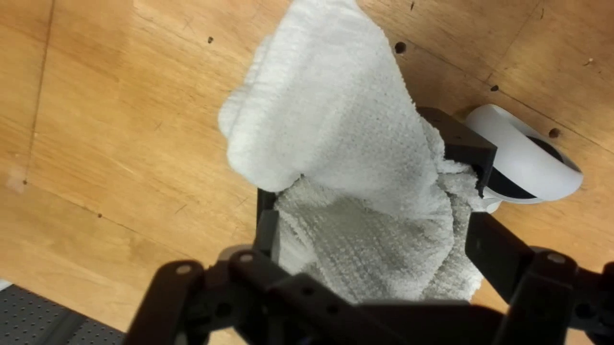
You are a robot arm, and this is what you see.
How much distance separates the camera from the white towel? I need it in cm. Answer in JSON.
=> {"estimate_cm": 17.6}
